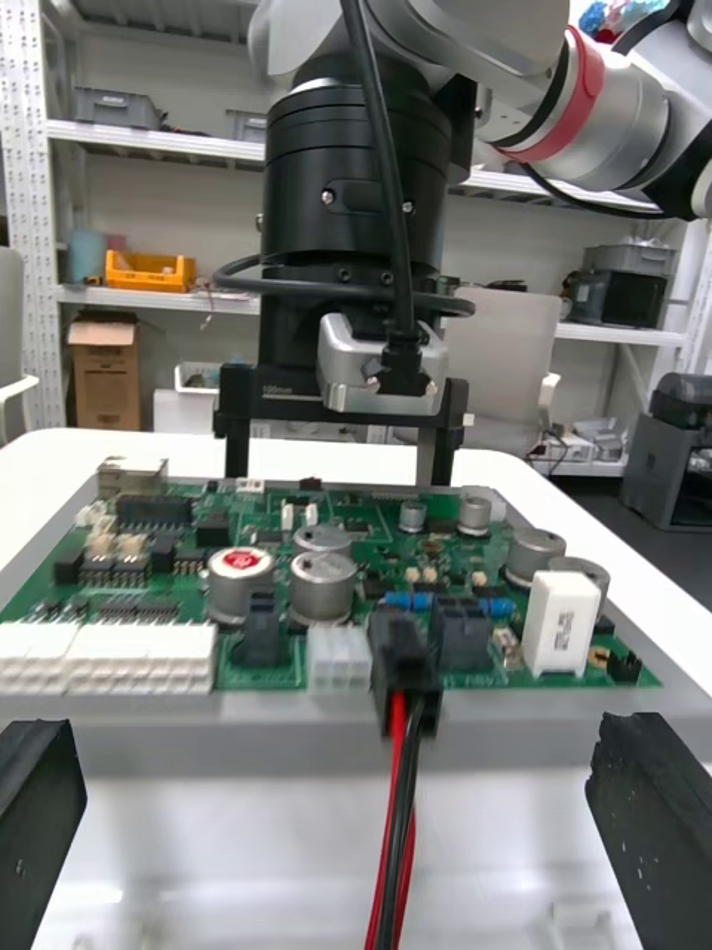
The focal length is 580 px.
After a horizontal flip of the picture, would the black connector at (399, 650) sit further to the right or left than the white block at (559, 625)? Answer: Right
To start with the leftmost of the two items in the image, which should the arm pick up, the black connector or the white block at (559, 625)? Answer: The black connector
